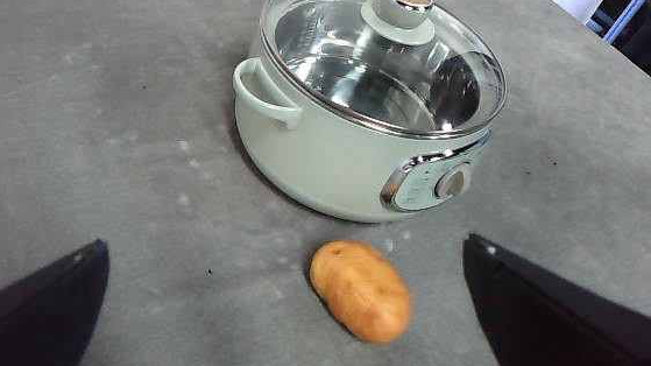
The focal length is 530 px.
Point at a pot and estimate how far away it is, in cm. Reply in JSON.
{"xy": [369, 94], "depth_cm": 59.8}
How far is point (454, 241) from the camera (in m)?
0.535
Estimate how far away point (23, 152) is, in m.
0.484
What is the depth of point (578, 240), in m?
0.578
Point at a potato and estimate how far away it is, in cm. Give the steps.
Location: (365, 293)
Edge pixels: (329, 243), (396, 337)
Apparent span = √((396 − 329)² + (337 − 243)²) = 115 px
Real span ≈ 9.1 cm
Depth = focal length × real span ÷ apparent span = 530 × 9.1 ÷ 115 = 41.9 cm
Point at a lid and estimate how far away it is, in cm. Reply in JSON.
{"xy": [339, 27], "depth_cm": 56.8}
